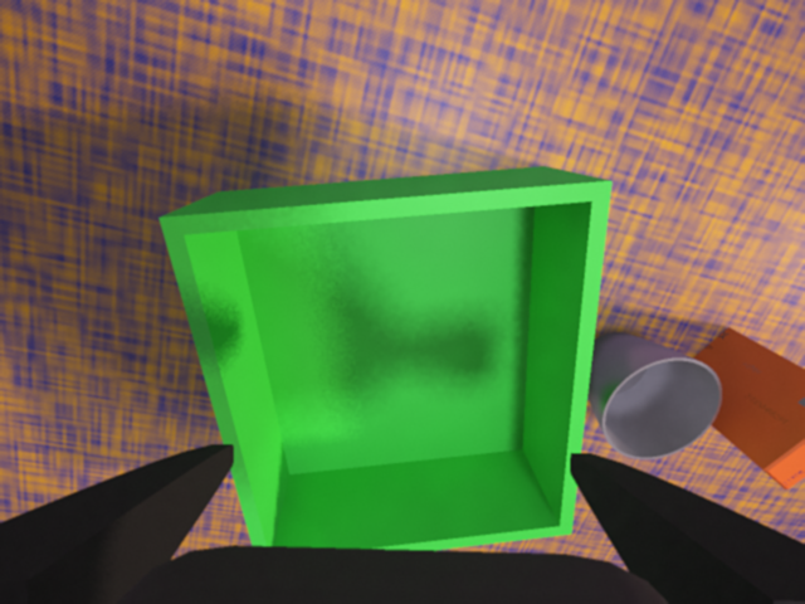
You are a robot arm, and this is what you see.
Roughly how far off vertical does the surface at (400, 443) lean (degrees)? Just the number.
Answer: 90
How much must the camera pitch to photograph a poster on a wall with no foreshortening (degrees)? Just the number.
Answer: 67
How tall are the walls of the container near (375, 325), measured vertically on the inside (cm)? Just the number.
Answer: 4
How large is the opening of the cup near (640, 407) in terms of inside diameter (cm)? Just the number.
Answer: 4
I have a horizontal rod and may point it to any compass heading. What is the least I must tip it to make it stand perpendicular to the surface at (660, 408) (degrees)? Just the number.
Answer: 12
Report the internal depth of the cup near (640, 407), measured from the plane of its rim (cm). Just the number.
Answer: 3
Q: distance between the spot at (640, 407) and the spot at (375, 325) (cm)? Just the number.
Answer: 12
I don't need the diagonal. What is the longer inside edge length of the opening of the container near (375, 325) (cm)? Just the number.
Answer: 12
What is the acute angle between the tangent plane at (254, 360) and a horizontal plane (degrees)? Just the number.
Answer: 90
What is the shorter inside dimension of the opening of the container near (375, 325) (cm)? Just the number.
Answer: 11
